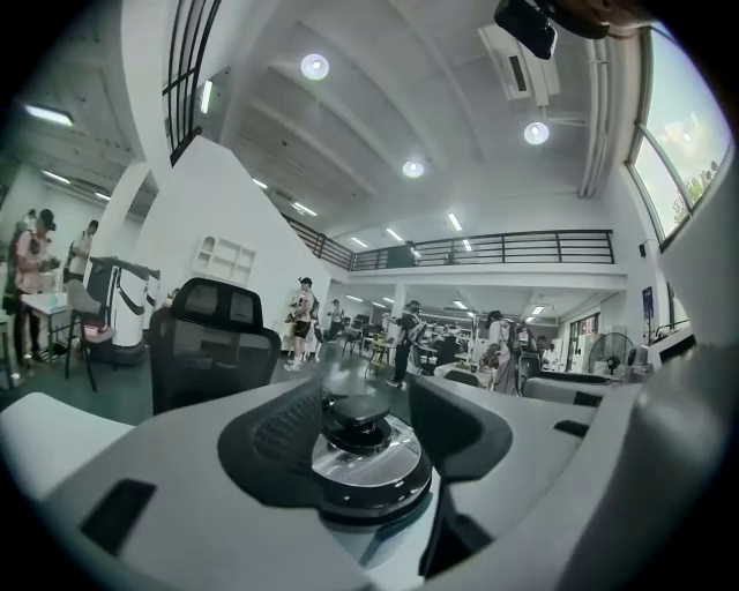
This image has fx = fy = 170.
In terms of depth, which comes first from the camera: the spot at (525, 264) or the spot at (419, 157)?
spot at (525, 264)

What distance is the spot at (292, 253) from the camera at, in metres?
3.83

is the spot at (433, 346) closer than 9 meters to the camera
Yes.

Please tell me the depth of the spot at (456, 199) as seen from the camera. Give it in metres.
5.07

